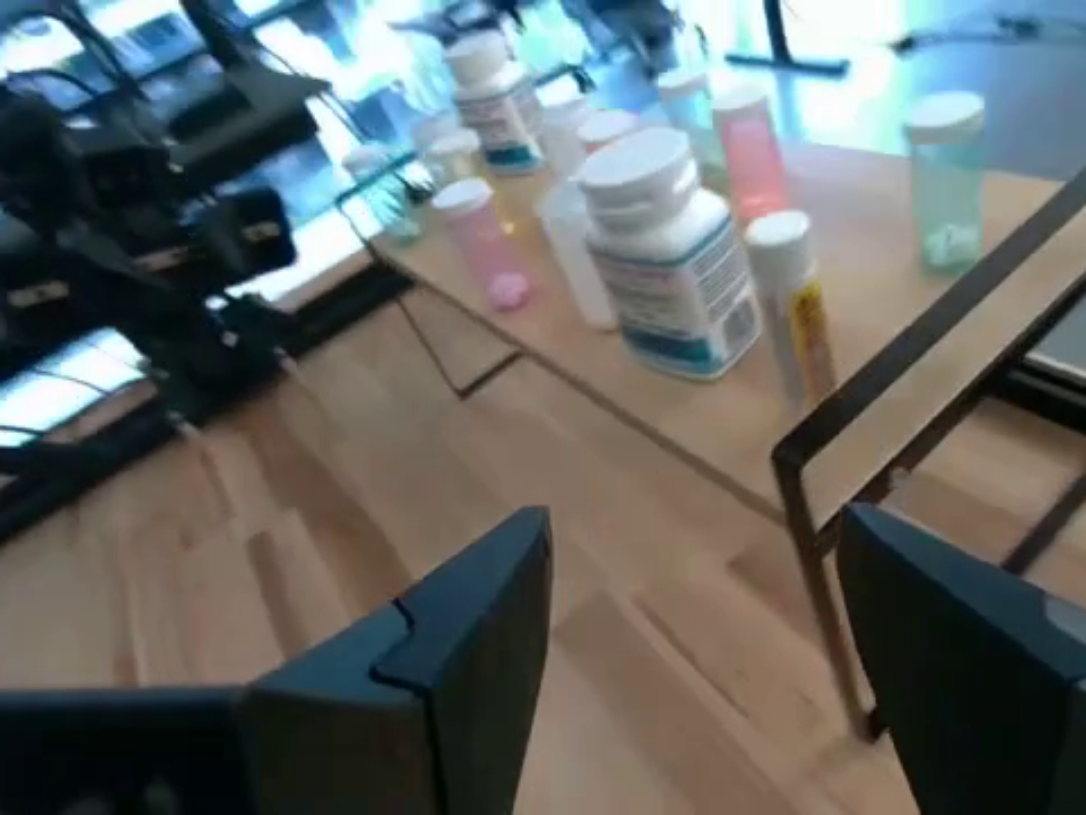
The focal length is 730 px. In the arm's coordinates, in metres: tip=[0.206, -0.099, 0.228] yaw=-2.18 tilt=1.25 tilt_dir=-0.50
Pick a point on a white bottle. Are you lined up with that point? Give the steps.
White bottle: at (498, 109)
Spot straight below the gripper: below the image
Error right in the image ≈ -0.113 m
Error up in the image ≈ 0.407 m
Image right, in the arm's axes = (cos(yaw), sin(yaw)) = (cos(-2.18), sin(-2.18)) = (-0.572, -0.820)
Image up, in the arm's axes = (-sin(yaw), cos(yaw)) = (0.820, -0.572)
Move = error right · image right + error up · image up = -0.113 · (-0.572, -0.820) + 0.407 · (0.820, -0.572) = (0.398, -0.140) m
Goal = tip + move = (0.206, -0.099) + (0.398, -0.140) = (0.604, -0.239) m
Length of the move = √(0.398² + (-0.140)²) = 0.422 m
Lined up (within 0.02 m)? 0.422 ≥ 0.02, so no
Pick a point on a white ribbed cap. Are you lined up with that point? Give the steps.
White ribbed cap: at (478, 55)
Spot straight below the gripper: below the image
Error right in the image ≈ -0.114 m
Error up in the image ≈ 0.414 m
Image right, in the arm's axes = (cos(yaw), sin(yaw)) = (cos(-2.18), sin(-2.18)) = (-0.572, -0.820)
Image up, in the arm's axes = (-sin(yaw), cos(yaw)) = (0.820, -0.572)
Move = error right · image right + error up · image up = -0.114 · (-0.572, -0.820) + 0.414 · (0.820, -0.572) = (0.405, -0.143) m
Goal = tip + move = (0.206, -0.099) + (0.405, -0.143) = (0.611, -0.242) m
Length of the move = √(0.405² + (-0.143)²) = 0.430 m
Lined up (within 0.02 m)? 0.430 ≥ 0.02, so no
